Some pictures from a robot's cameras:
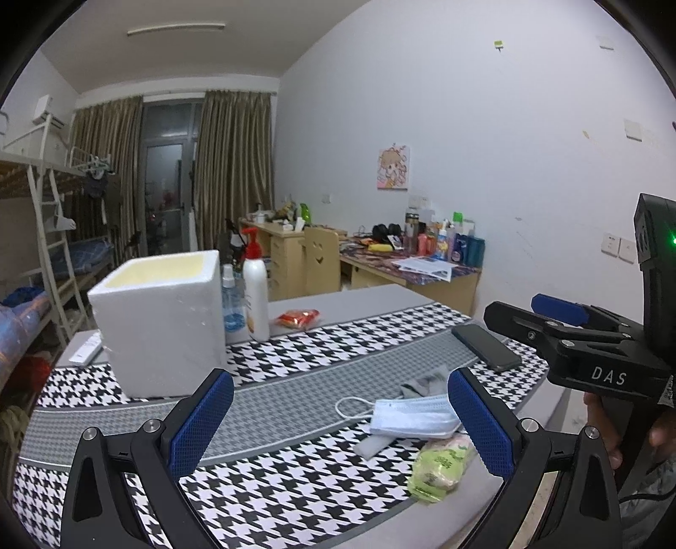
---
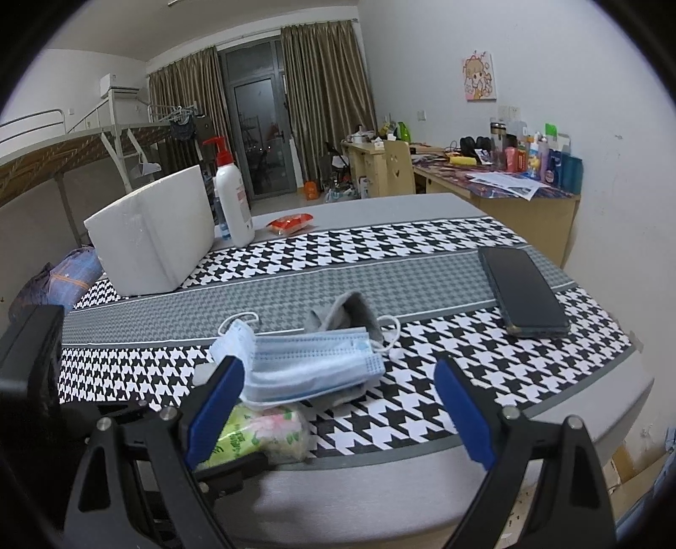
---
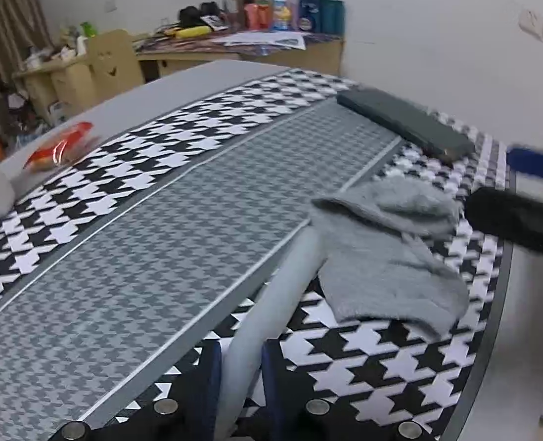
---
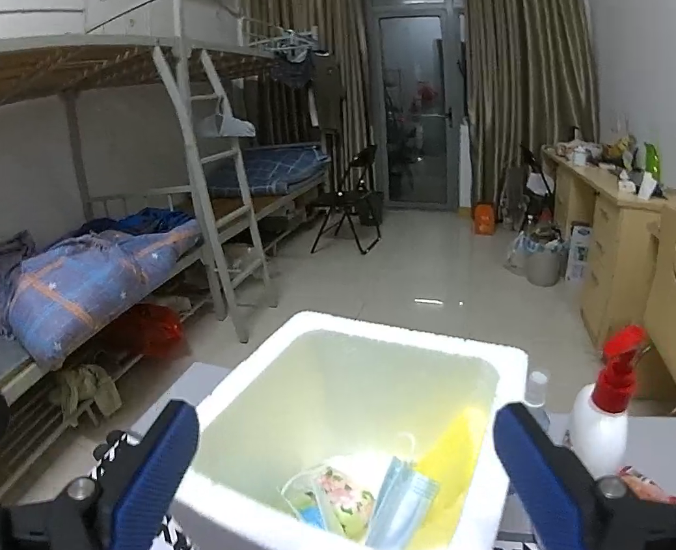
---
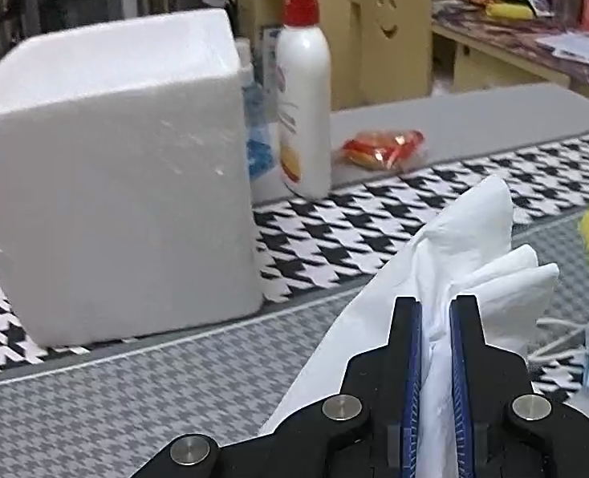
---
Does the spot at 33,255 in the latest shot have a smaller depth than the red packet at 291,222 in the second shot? Yes.
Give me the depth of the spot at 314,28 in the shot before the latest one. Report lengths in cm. 318.5
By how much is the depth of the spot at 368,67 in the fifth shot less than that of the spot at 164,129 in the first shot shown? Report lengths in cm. 118.2
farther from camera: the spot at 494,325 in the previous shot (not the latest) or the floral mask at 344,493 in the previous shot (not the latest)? spot at 494,325 in the previous shot (not the latest)
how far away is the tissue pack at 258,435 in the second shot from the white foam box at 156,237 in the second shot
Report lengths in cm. 30.4
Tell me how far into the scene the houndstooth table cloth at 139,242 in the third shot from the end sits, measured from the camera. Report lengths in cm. 17.3
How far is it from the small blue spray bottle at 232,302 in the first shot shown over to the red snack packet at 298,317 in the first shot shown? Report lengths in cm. 13.0
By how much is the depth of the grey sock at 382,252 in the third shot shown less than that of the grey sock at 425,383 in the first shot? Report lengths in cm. 16.9
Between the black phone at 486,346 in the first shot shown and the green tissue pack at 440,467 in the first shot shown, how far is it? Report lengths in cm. 31.0
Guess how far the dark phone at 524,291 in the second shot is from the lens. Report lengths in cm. 22.3
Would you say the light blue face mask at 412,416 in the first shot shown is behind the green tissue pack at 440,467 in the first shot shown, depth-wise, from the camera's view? Yes.
